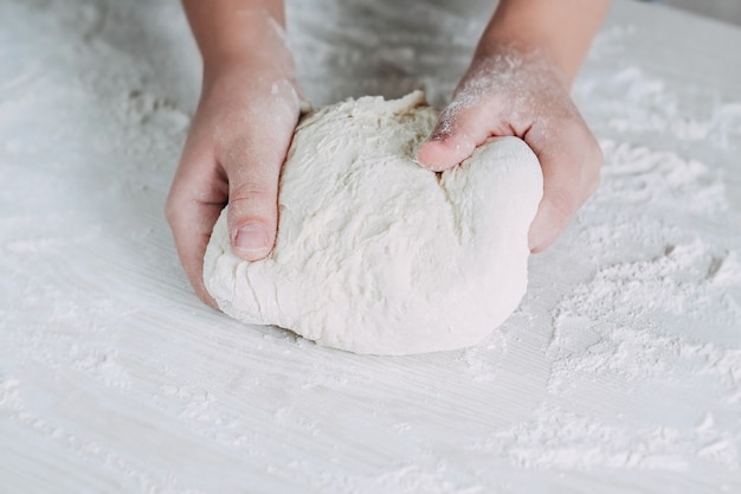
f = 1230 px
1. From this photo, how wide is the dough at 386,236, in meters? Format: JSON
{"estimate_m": 0.185}
